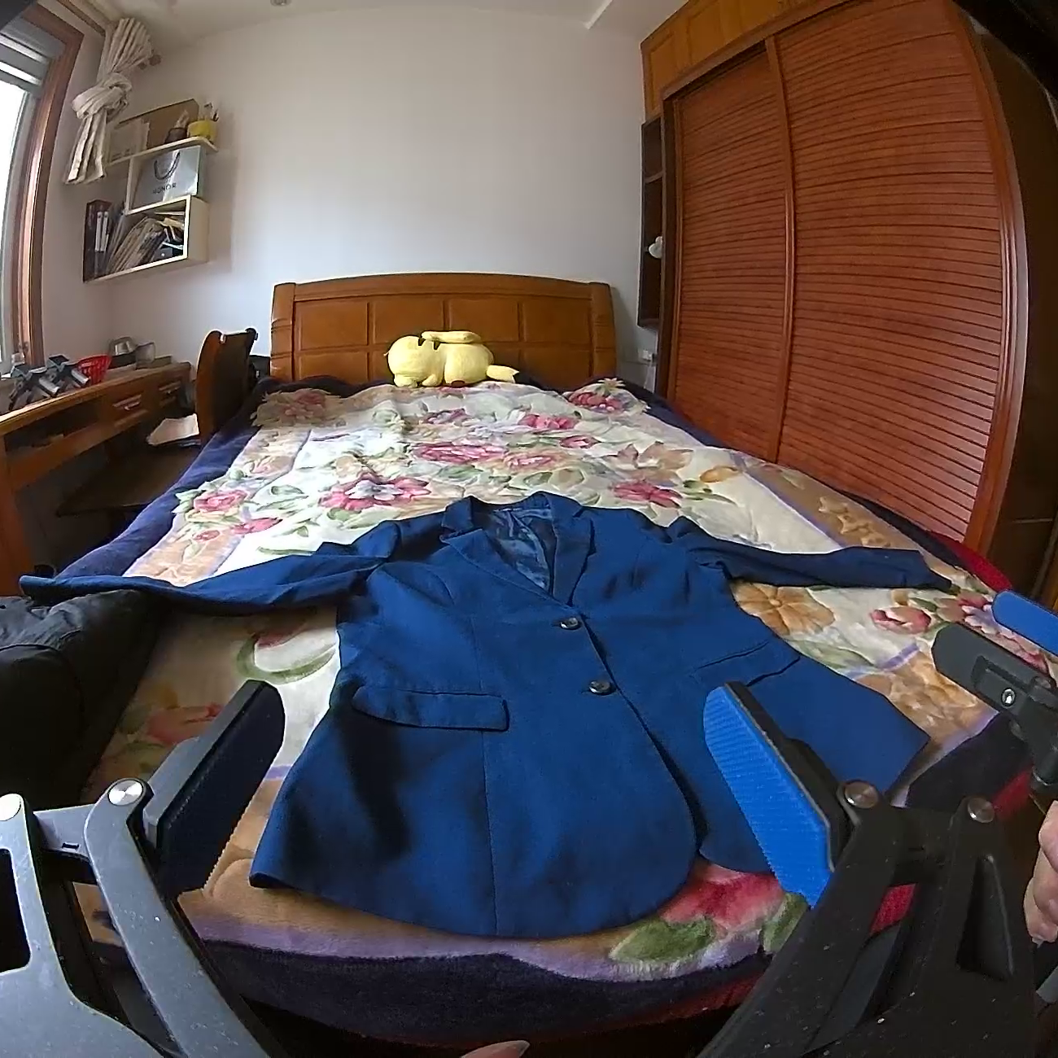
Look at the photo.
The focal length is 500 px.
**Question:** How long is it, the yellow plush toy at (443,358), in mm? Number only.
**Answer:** 365

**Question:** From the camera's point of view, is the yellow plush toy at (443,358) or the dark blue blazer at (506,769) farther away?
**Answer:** yellow plush toy

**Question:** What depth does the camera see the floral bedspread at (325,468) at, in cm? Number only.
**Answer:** 105.1

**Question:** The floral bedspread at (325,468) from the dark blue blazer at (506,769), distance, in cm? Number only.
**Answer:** 87.7

